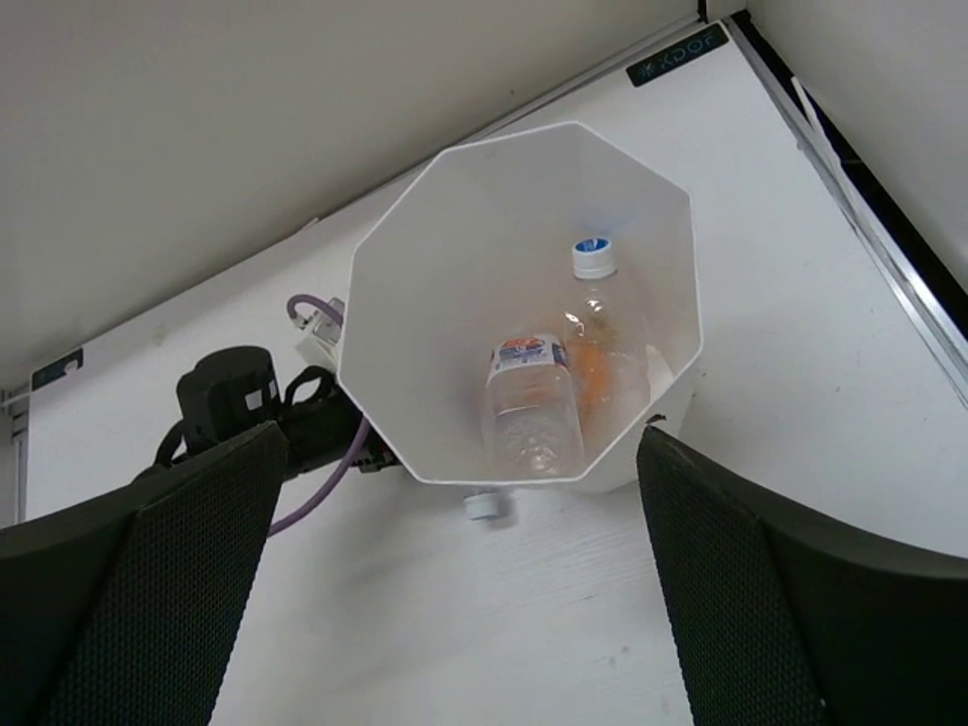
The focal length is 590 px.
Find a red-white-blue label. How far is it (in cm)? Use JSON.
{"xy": [527, 354], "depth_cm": 45.8}
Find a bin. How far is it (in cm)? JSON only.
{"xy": [409, 289], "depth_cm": 40.7}
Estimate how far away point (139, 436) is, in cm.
80.3
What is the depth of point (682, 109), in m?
0.645
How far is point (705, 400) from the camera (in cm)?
54.9
